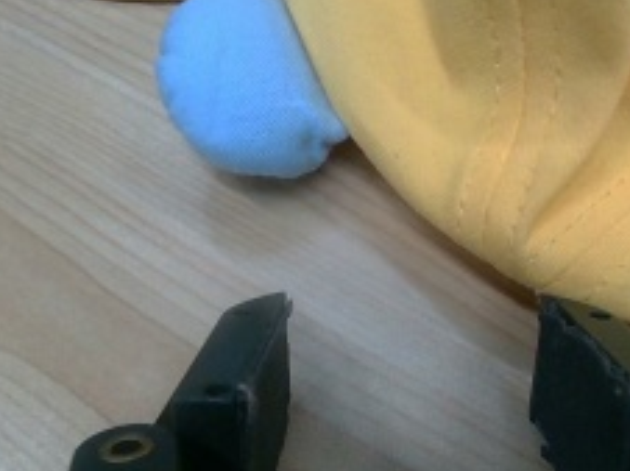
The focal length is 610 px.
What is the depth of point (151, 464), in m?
0.064
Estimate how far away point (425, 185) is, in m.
0.116
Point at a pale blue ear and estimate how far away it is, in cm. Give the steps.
Pixel: (249, 107)
Opposite edges: (172, 119), (306, 55)
Apparent size = √((306 − 172)² + (119 − 55)²) = 148 px
True size ≈ 2.9 cm
Depth = focal length × true size / apparent size = 610 × 2.9 / 148 = 12.0 cm
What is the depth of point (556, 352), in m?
0.087
